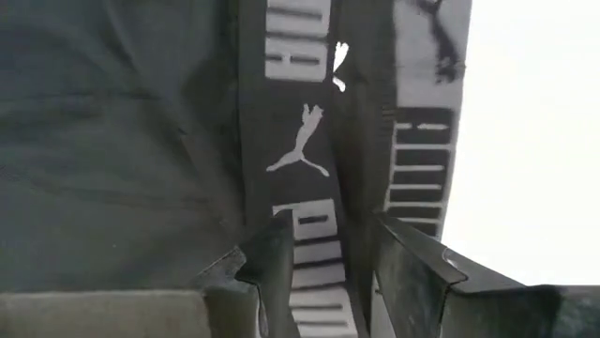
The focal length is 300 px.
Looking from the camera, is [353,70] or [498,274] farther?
[353,70]

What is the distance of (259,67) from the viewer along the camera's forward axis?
0.117 m

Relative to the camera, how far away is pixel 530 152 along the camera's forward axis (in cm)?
13.1

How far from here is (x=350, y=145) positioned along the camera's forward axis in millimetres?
123

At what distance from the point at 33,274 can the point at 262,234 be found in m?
0.168

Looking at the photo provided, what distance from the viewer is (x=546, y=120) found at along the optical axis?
0.127m

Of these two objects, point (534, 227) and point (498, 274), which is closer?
point (498, 274)

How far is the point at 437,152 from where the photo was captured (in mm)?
124

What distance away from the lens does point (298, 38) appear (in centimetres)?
11.3

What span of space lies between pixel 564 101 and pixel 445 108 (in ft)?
0.173

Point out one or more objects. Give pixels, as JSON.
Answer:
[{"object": "lettered strip", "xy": [334, 263]}]

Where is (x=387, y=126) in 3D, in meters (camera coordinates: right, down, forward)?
(0.034, -0.018, 0.120)

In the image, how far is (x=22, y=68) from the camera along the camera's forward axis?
0.452ft

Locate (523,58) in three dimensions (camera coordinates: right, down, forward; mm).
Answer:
(90, -46, 122)

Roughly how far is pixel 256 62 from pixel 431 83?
0.068 m

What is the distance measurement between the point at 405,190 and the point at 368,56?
56 millimetres

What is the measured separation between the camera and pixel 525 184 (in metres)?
0.135
